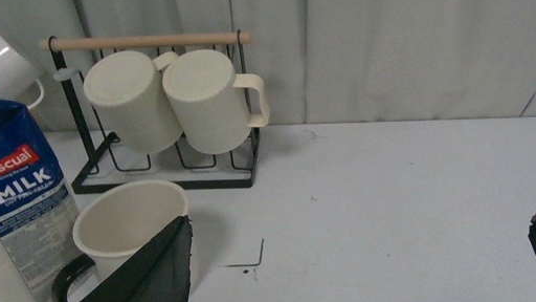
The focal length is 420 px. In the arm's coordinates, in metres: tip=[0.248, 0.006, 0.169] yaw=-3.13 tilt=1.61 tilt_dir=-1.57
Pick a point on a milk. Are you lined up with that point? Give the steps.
Milk: pixel (17, 203)
Spot straight below the gripper: below the picture
Gap right in the picture ≈ -0.242 m
Gap up in the picture ≈ 0.181 m
Picture right, in the arm's axes = (cos(yaw), sin(yaw)) = (cos(-3.13), sin(-3.13)) = (-1.000, -0.012)
Picture up, in the arm's axes = (-sin(yaw), cos(yaw)) = (0.012, -1.000)
Move = gap right × picture right + gap up × picture up = -0.242 × (-1.000, -0.012) + 0.181 × (0.012, -1.000) = (0.244, -0.178) m
New position = tip + move = (0.248, 0.006) + (0.244, -0.178) = (0.492, -0.172) m
Distance to move = √(0.244² + (-0.178)²) = 0.302 m
Lined up (within 0.02 m)? 0.302 ≥ 0.02, so no
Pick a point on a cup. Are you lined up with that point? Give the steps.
Cup: pixel (127, 225)
Spot straight below the gripper: below the picture
Gap right in the picture ≈ -0.191 m
Gap up in the picture ≈ 0.234 m
Picture right, in the arm's axes = (cos(yaw), sin(yaw)) = (cos(-3.13), sin(-3.13)) = (-1.000, -0.012)
Picture up, in the arm's axes = (-sin(yaw), cos(yaw)) = (0.012, -1.000)
Move = gap right × picture right + gap up × picture up = -0.191 × (-1.000, -0.012) + 0.234 × (0.012, -1.000) = (0.194, -0.232) m
New position = tip + move = (0.248, 0.006) + (0.194, -0.232) = (0.442, -0.226) m
Distance to move = √(0.194² + (-0.232)²) = 0.302 m
Lined up (within 0.02 m)? 0.302 ≥ 0.02, so no
